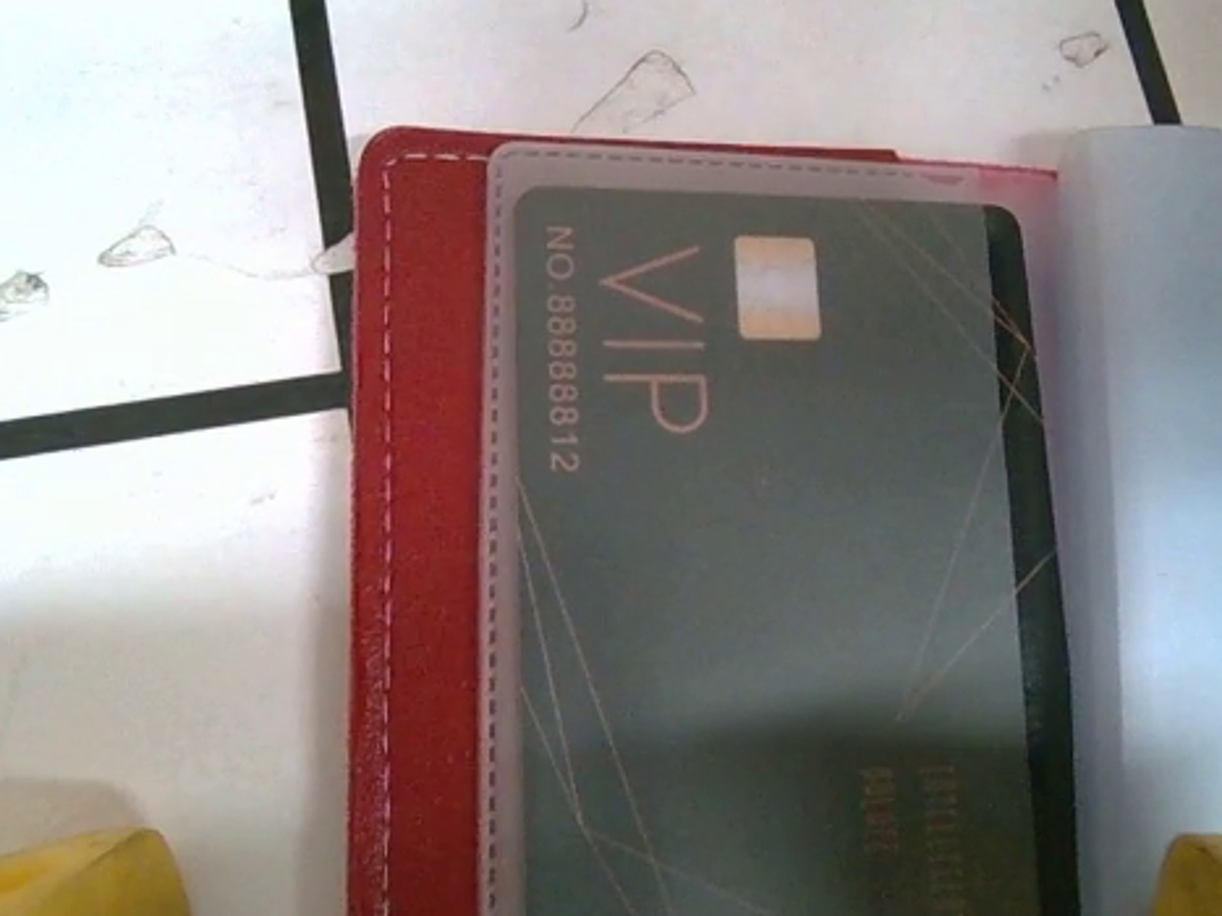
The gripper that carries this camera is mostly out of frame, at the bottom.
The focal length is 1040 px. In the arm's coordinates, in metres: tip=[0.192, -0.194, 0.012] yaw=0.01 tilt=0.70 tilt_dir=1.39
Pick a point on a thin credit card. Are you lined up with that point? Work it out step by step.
Thin credit card: pixel (796, 755)
Going straight down, the gripper lands at: (664, 883)
Error right in the picture: about 0.012 m
Error up in the picture: about 0.011 m
Picture right, in the arm's axes = (cos(yaw), sin(yaw)) = (cos(0.01), sin(0.01)) = (1.000, 0.010)
Picture up, in the arm's axes = (-sin(yaw), cos(yaw)) = (-0.010, 1.000)
Move = error right * picture right + error up * picture up = 0.012 * (1.000, 0.010) + 0.011 * (-0.010, 1.000) = (0.012, 0.011) m
Goal = tip + move = (0.192, -0.194) + (0.012, 0.011) = (0.204, -0.183) m
Length of the move = sqrt(0.012^2 + 0.011^2) = 0.016 m
Lined up (within 0.02 m)? 0.016 < 0.02, so yes
